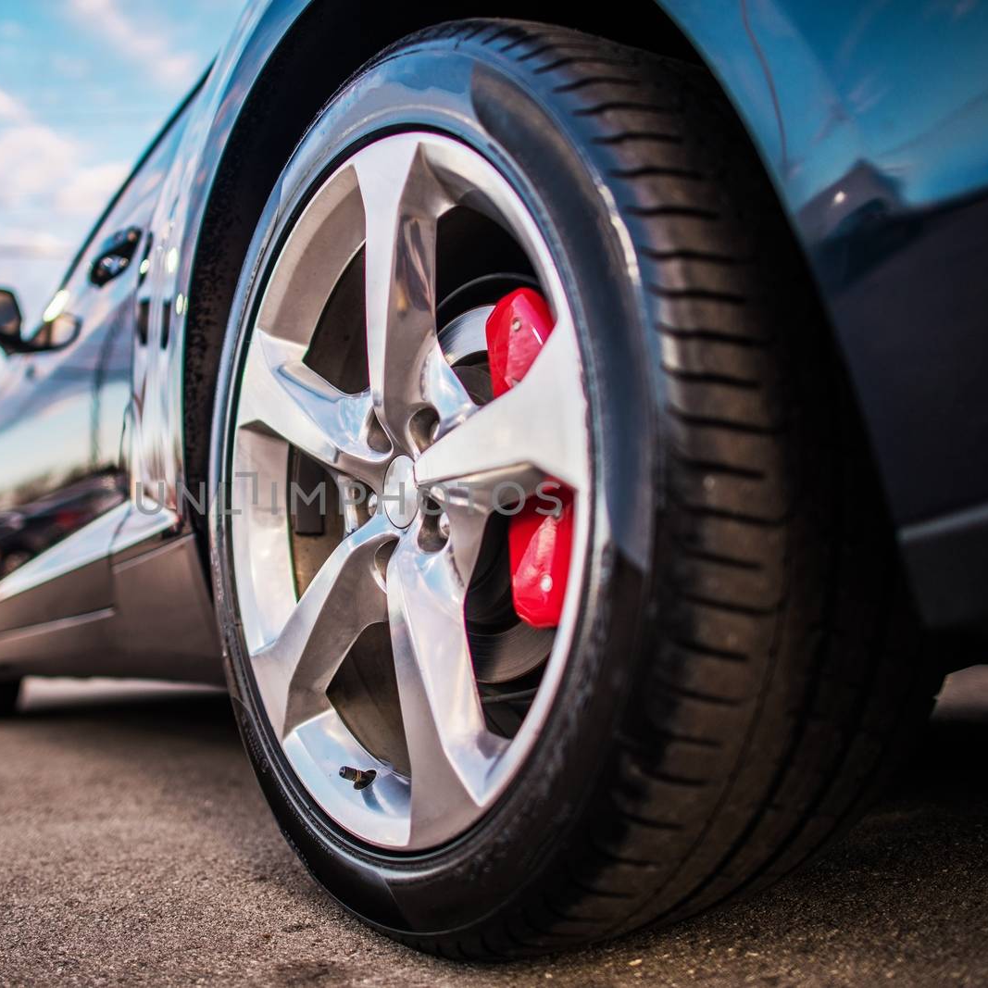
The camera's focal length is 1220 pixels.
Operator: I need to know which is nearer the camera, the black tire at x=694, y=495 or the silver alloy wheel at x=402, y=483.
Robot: The black tire
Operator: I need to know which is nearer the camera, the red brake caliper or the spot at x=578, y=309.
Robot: The spot at x=578, y=309
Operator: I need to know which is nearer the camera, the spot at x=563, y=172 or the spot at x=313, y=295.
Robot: The spot at x=563, y=172
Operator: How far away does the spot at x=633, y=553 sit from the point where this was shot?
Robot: 79.5 cm
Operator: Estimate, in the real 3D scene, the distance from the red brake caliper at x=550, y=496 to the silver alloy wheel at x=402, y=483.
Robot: 15.9 cm
